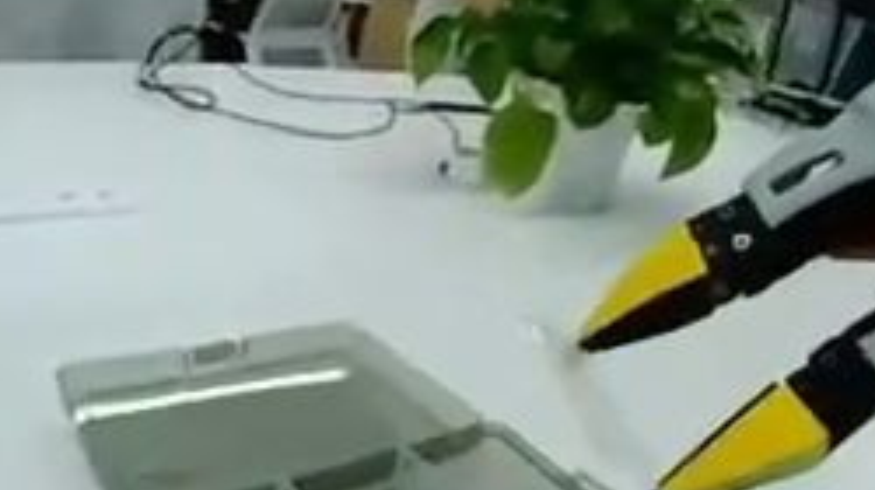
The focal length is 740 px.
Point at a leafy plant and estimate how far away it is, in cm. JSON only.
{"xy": [603, 33], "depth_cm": 67.9}
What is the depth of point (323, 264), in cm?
53.0
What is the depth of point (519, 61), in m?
0.712
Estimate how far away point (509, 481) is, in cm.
29.8
